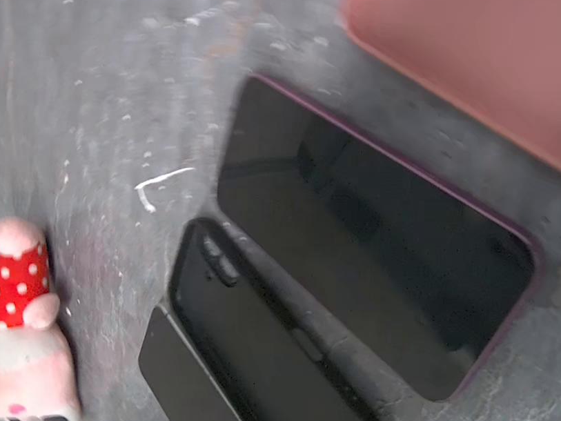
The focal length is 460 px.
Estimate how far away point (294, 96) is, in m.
0.211
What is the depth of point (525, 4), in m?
0.130
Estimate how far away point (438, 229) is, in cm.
17.1
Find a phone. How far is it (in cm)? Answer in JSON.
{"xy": [420, 267], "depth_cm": 17.9}
